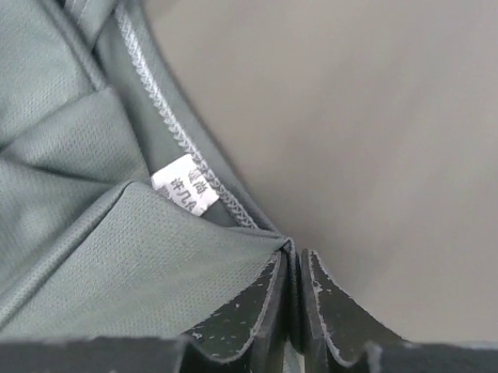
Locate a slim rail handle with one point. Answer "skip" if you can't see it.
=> skip
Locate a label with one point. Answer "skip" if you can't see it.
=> (183, 190)
